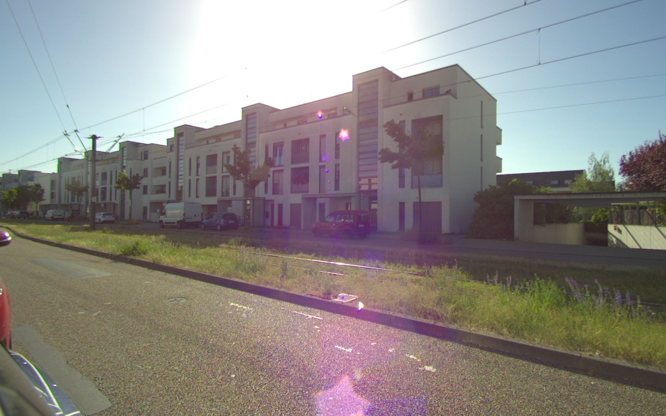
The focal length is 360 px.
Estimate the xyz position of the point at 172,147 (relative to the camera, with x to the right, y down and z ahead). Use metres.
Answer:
(-22.66, -8.29, 50.46)

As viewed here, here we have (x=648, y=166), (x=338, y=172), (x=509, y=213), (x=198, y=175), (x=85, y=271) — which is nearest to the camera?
(x=85, y=271)

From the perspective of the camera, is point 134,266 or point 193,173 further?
point 193,173

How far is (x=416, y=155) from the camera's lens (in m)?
19.4

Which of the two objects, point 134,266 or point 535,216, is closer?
point 134,266

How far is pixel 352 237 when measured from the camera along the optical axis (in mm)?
21513

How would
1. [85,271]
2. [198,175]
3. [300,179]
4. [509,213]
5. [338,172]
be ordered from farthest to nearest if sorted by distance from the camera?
[198,175] → [300,179] → [338,172] → [509,213] → [85,271]

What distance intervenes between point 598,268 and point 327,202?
23.9m

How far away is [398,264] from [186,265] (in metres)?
5.80

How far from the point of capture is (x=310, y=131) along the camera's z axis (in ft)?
112

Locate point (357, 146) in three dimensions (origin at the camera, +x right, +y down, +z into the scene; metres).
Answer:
(2.16, -5.16, 30.99)

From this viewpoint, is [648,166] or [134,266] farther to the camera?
[648,166]

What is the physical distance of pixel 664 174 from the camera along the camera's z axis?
2283 centimetres

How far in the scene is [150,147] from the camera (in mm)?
58340

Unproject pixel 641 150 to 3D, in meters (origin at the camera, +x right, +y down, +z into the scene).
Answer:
(23.07, -4.19, 27.12)

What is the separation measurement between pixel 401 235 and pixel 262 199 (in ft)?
53.2

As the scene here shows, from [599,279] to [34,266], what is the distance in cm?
1404

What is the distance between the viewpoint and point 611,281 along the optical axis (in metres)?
7.28

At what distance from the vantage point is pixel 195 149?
4693 centimetres

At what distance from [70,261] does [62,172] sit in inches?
3393

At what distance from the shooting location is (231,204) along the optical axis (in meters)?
39.2

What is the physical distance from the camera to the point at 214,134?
4663 centimetres

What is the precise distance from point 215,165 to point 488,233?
35616 millimetres
